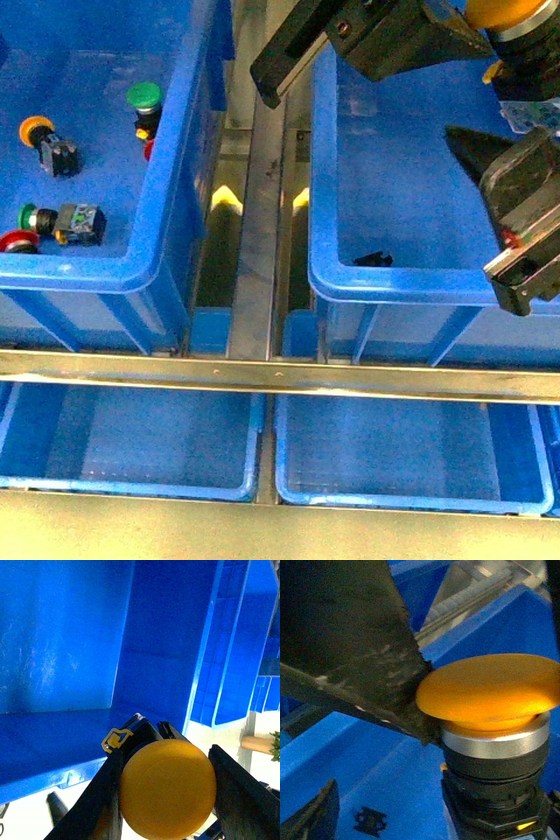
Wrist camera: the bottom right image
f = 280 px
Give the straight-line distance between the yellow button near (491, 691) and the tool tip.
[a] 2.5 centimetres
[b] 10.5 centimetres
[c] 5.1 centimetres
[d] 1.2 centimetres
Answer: [c] 5.1 centimetres
